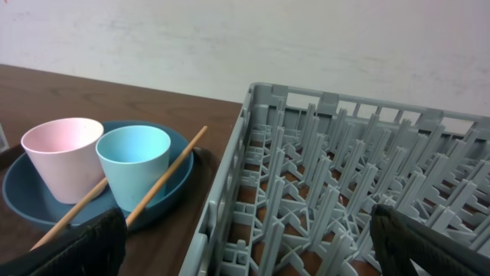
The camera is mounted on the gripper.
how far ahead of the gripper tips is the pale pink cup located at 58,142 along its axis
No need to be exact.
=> 19 centimeters
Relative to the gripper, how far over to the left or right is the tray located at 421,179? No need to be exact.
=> Right 20 centimeters
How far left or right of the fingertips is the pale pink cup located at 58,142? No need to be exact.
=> Left 22 centimeters
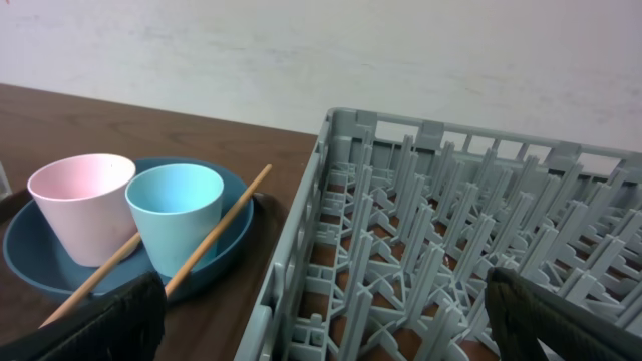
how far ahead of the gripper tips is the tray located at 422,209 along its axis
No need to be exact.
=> 17 centimeters
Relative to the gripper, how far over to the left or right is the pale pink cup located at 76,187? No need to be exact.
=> Left 22 centimeters
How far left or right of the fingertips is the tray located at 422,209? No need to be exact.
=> Right 9 centimeters
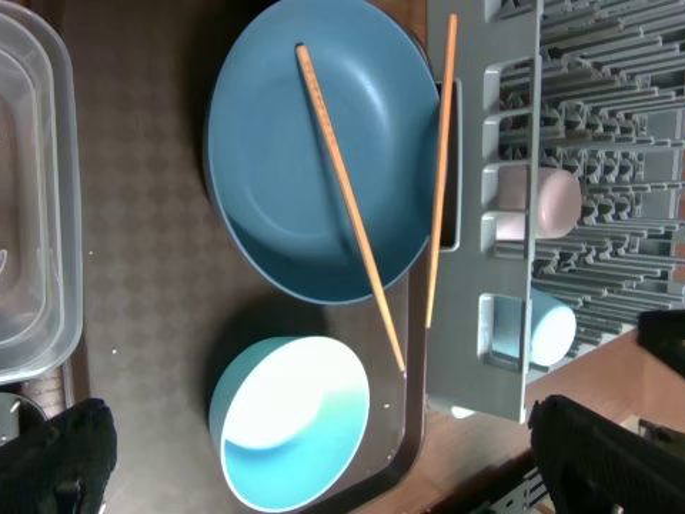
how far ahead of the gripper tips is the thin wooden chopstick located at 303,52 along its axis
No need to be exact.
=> 28 centimeters
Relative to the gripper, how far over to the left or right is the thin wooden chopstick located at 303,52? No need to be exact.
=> Left 1 centimeter
